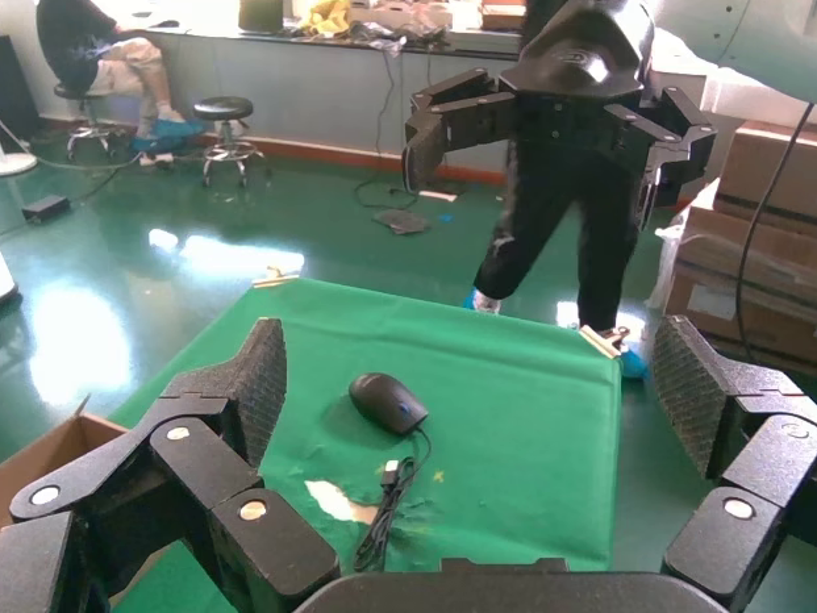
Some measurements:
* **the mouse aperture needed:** 6.0 cm
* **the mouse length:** 10.1 cm
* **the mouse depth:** 70.8 cm
